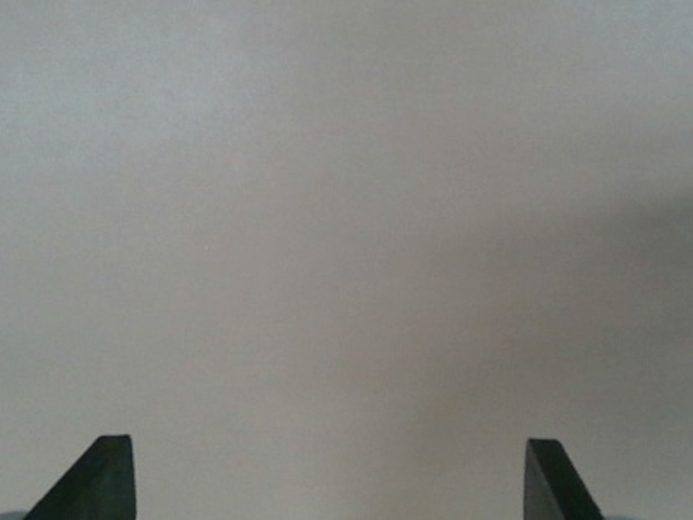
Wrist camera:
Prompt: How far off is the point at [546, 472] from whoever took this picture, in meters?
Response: 0.134 meters

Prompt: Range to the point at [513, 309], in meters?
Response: 0.626 meters

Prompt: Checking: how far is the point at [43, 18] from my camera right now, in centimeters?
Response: 57.8 centimeters

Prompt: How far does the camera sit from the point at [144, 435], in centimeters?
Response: 67.0 centimeters

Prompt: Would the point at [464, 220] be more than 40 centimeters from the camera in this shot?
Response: yep

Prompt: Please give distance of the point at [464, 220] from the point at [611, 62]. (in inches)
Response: 7.5 inches

